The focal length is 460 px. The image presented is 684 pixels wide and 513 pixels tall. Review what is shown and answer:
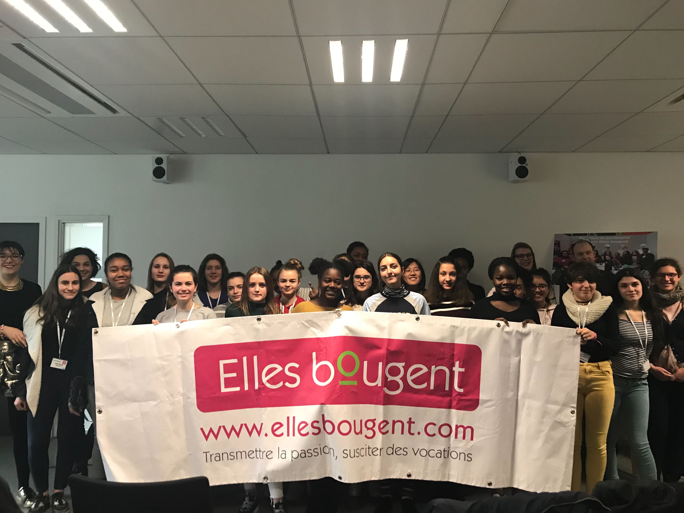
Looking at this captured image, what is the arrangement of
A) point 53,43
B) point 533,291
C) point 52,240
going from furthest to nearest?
1. point 52,240
2. point 533,291
3. point 53,43

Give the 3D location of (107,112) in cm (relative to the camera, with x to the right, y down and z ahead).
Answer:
(-215, -132, 419)

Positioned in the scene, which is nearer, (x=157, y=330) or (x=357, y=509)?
(x=157, y=330)

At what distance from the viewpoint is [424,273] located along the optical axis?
4.78 metres

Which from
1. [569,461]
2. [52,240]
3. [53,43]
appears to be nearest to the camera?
[569,461]

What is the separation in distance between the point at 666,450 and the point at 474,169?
343 centimetres

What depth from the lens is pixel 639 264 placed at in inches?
214

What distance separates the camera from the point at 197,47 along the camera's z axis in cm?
296

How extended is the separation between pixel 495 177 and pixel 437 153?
2.53 ft

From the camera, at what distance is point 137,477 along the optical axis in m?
2.19

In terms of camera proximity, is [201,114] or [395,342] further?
[201,114]

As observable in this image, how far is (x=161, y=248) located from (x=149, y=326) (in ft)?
11.8

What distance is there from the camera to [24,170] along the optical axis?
5.66 m

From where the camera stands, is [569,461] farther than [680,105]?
No

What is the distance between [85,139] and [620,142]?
19.4ft

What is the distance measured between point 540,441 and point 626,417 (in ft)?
4.27

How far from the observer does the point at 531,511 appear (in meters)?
1.24

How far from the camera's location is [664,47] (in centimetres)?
295

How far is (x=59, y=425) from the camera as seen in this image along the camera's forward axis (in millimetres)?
2982

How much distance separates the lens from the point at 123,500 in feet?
4.85

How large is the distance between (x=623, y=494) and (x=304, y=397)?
140 cm

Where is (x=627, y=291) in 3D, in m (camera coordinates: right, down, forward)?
(1.92, 0.24, 3.06)

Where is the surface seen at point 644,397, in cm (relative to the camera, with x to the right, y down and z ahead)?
(199, 92, 300)
